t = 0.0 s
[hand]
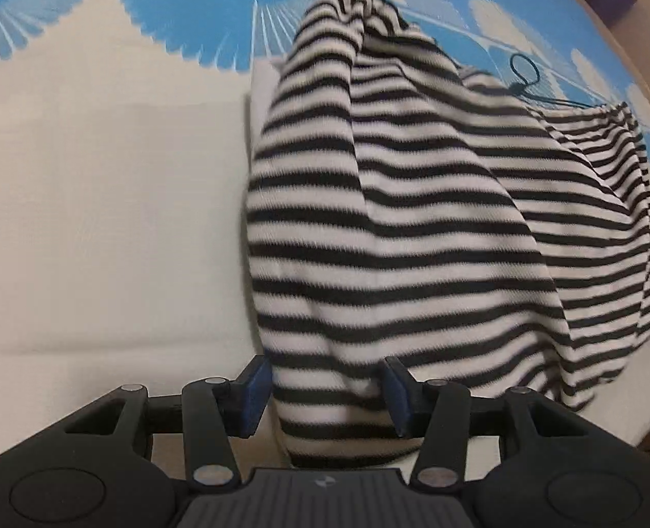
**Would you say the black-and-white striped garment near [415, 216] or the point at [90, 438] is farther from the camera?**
That would be the black-and-white striped garment near [415, 216].

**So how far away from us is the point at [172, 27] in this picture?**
24.9 centimetres from the camera.

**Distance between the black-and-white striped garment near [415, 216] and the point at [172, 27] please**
Approximately 24.4 centimetres.

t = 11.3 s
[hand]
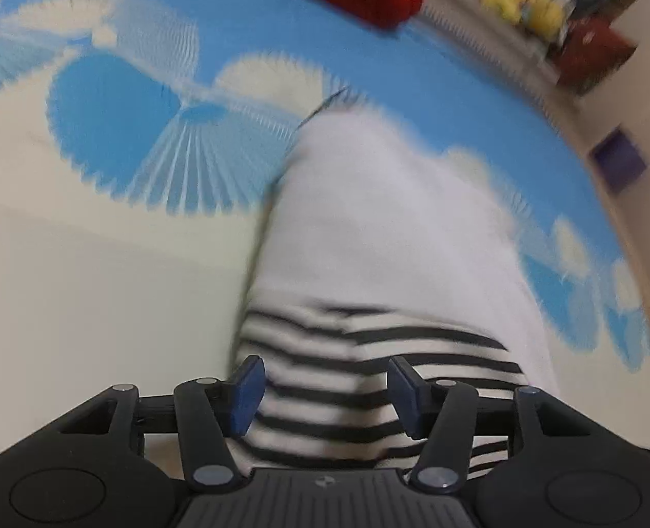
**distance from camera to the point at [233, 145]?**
About 33.1 centimetres.

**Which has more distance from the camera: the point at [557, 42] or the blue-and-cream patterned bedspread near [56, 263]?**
The farther one is the point at [557, 42].

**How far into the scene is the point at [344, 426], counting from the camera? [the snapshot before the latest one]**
I'd say 16.7 centimetres.

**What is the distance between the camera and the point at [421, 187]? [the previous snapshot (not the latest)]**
Its depth is about 20.6 centimetres.

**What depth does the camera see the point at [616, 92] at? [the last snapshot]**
The point at [616, 92] sits about 110.5 centimetres away.

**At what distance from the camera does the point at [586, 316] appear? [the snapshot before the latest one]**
Its depth is about 23.6 centimetres.

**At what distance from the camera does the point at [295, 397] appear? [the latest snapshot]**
Roughly 16.4 centimetres from the viewpoint.

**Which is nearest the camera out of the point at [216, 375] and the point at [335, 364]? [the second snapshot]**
The point at [335, 364] is nearer the lens.

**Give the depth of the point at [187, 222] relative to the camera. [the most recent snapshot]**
That's 26.9 centimetres.

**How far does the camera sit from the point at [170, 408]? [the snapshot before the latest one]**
Approximately 8.7 centimetres.

